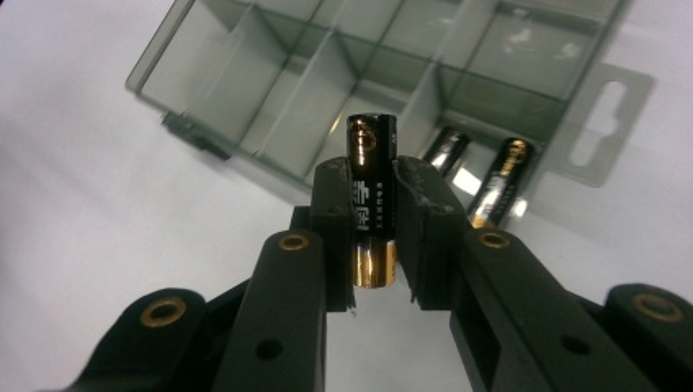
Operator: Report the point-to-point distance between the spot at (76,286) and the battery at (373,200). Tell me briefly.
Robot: Just about 9.0 inches.
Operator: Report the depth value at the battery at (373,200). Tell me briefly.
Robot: Close to 3.4 inches.
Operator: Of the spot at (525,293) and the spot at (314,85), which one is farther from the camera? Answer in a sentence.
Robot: That's the spot at (314,85).
